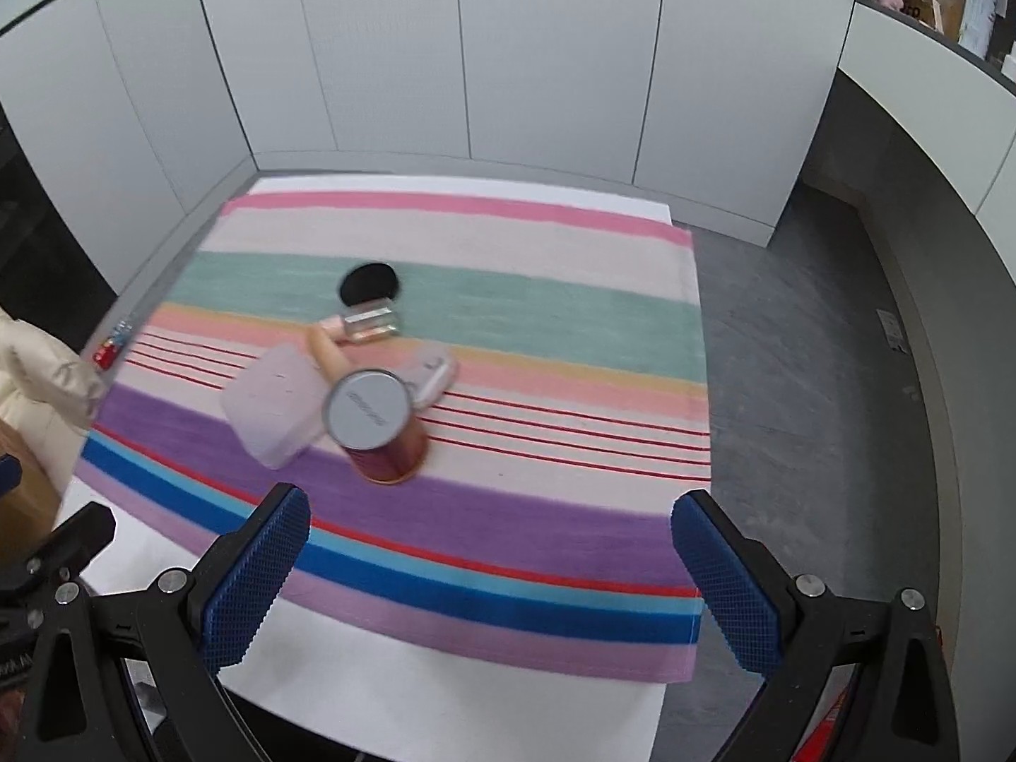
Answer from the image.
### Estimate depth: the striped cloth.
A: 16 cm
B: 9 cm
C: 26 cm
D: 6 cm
C

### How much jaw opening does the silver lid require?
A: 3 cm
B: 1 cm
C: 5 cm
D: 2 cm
C

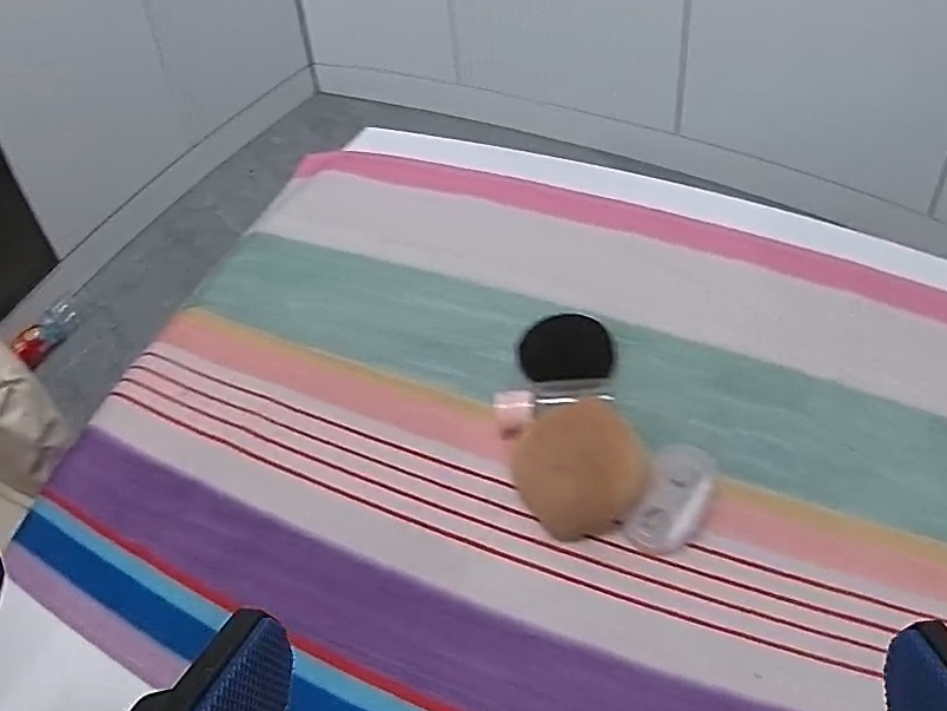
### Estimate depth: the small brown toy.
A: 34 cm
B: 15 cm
A

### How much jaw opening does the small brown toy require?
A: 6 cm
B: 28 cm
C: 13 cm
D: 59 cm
A

